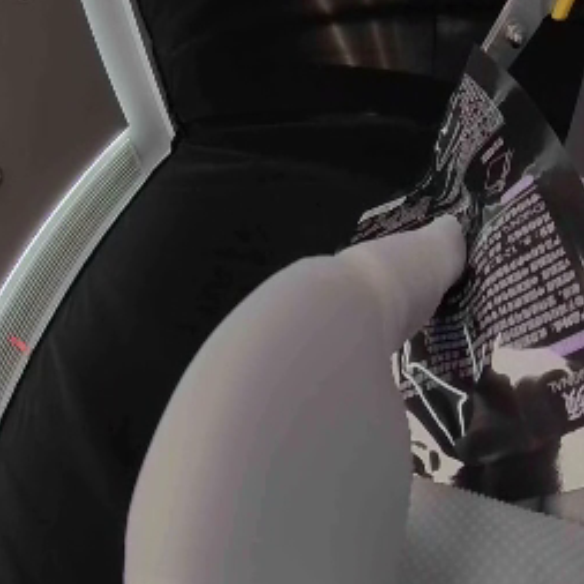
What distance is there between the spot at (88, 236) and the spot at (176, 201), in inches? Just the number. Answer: 19.2
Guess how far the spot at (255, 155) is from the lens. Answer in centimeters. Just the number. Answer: 124.8
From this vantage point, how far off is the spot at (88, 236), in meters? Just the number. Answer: 1.345
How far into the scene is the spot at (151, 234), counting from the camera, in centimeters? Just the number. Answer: 123.7
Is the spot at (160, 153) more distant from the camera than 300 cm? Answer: No
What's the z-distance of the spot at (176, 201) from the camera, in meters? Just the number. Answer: 1.280
